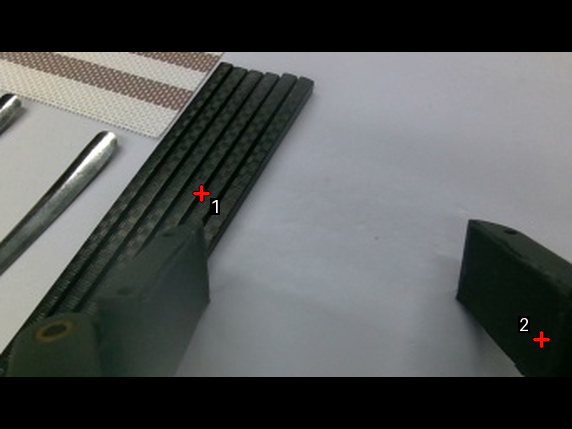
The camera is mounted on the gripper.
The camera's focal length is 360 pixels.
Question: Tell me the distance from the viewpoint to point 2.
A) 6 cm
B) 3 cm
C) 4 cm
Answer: A

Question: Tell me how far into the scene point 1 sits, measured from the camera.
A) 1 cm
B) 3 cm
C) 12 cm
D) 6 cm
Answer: C

